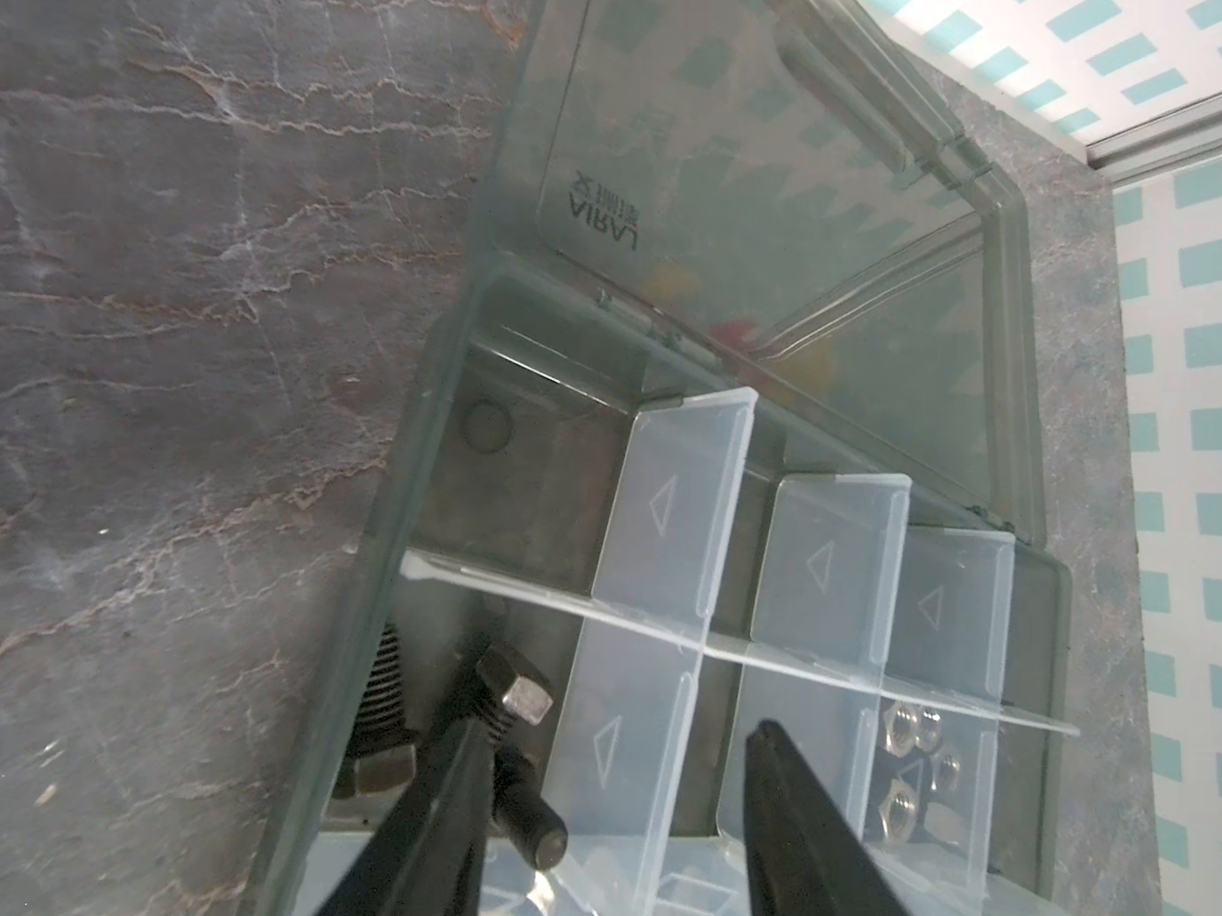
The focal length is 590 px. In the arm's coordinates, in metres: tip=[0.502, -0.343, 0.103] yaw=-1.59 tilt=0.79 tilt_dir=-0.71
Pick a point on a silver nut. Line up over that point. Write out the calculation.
Silver nut: at (510, 676)
Going straight down, the gripper lands at: (607, 763)
Error right in the picture ≈ 0.010 m (measured parallel to the ground, though from here the point appears left of the landing spot)
Error up in the picture ≈ -0.004 m
Picture right, in the arm's axes = (cos(yaw), sin(yaw)) = (cos(-1.59), sin(-1.59)) = (-0.019, -1.000)
Picture up, in the arm's axes = (-sin(yaw), cos(yaw)) = (1.000, -0.019)
Move = error right × picture right + error up × picture up = 0.010 × (-0.019, -1.000) + (-0.004) × (1.000, -0.019) = (-0.004, -0.010) m
New position = tip + move = (0.502, -0.343) + (-0.004, -0.010) = (0.498, -0.353) m
Length of the move = √((-0.004)² + (-0.010)²) = 0.011 m
Lined up already (within 0.02 m)? 0.011 < 0.02, so yes
